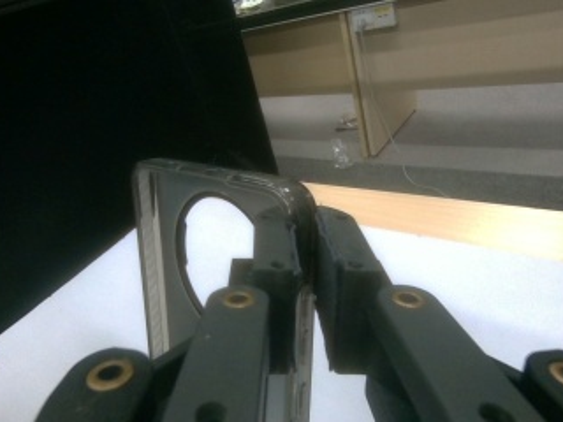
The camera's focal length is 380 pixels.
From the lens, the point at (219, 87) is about 1.49 m away.
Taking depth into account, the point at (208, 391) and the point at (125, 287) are 0.45 m apart.
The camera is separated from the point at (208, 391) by 0.05 m.
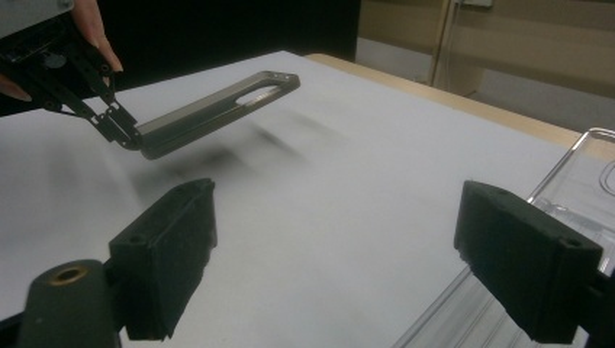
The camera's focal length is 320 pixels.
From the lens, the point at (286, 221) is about 0.26 m away.
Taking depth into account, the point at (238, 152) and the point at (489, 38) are 1.63 m apart.
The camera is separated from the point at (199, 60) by 1.14 m.
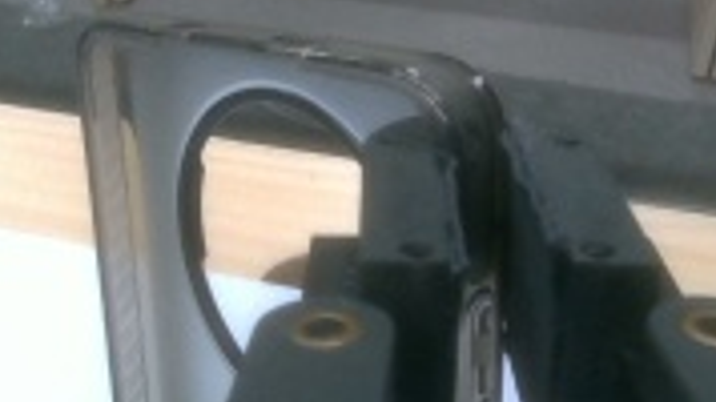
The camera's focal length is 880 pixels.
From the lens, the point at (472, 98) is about 0.11 m away.
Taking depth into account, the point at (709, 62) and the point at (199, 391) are 1.60 m apart.
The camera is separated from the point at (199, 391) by 0.18 m.
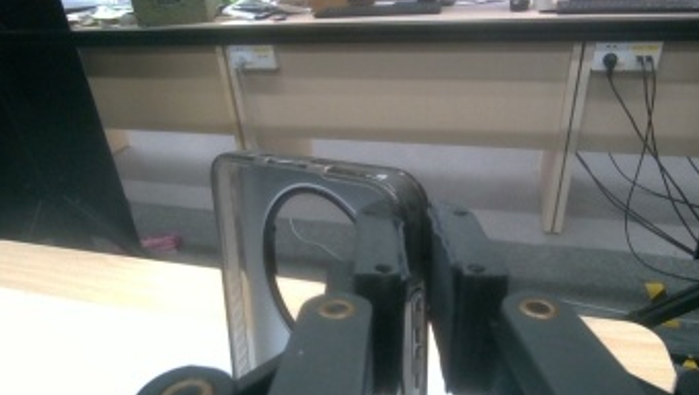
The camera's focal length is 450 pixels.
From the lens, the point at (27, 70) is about 1.30 m away.
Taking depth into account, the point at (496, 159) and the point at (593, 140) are 0.81 m apart.
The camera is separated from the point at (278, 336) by 0.17 m.
